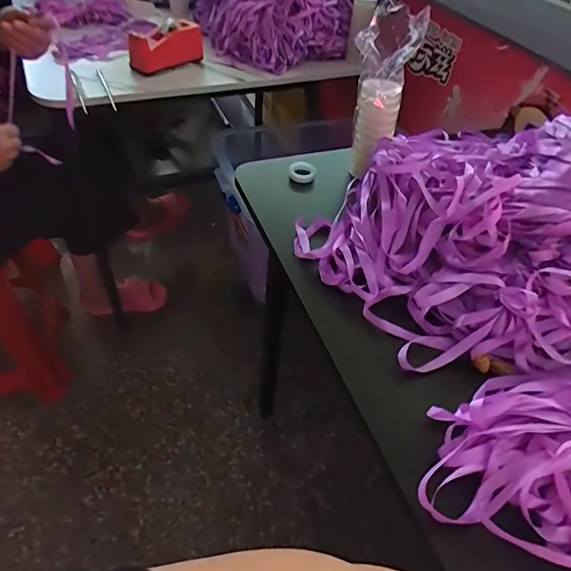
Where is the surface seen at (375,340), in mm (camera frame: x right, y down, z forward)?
(92, 56, 431)

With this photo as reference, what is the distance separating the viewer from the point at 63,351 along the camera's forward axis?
4.130 feet

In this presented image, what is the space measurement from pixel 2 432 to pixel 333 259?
3.704ft

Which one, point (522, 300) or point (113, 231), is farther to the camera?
point (113, 231)

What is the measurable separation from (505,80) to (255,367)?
889 millimetres

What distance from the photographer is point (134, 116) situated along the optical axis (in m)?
0.93

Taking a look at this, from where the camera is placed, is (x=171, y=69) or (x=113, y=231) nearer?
(x=171, y=69)

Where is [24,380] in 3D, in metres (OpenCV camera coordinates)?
(-0.704, 0.255, 1.138)

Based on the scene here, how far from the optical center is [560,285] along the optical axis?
1.225 feet

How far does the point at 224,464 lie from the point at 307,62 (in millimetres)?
1017

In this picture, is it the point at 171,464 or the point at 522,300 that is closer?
the point at 522,300

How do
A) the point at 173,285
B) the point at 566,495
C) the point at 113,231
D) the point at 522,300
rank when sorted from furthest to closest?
the point at 173,285 > the point at 113,231 > the point at 522,300 > the point at 566,495

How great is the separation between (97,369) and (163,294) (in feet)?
1.03

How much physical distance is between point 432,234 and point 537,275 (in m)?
0.10

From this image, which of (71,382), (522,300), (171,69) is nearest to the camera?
(522,300)

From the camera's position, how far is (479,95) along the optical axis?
2.830 feet

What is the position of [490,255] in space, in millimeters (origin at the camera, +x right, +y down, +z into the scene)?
(195, -28, 403)

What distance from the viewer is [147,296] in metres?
1.43

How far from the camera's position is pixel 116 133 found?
964 mm

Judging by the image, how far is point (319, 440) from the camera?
113.6 cm

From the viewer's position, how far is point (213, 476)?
1064 mm

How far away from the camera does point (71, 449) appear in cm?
109.1

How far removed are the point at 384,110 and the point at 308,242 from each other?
206mm
